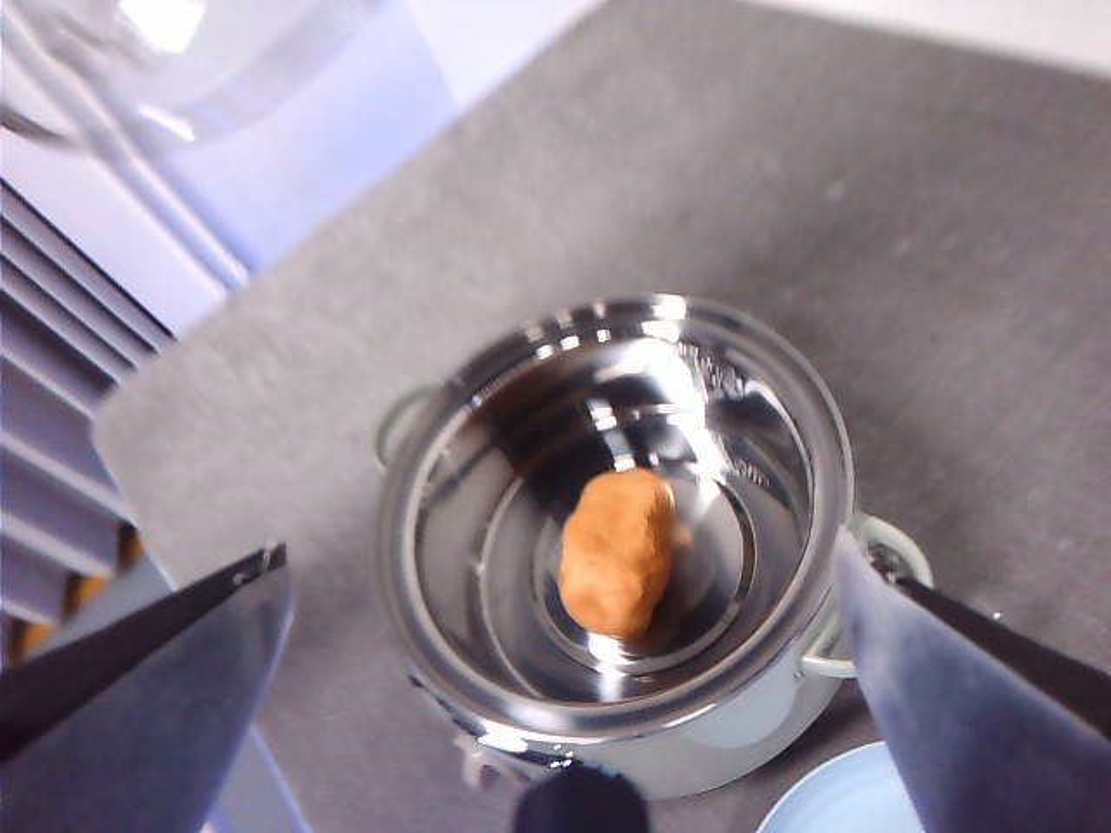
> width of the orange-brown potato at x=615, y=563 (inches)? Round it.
I'd put it at 2 inches.
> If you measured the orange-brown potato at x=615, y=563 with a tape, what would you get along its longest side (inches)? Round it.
3 inches end to end.
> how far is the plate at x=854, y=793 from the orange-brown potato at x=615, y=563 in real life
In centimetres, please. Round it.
My estimate is 16 centimetres.
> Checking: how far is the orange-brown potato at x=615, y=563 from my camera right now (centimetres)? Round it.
Estimated at 39 centimetres.
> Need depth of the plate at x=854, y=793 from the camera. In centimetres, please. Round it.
The depth is 38 centimetres.
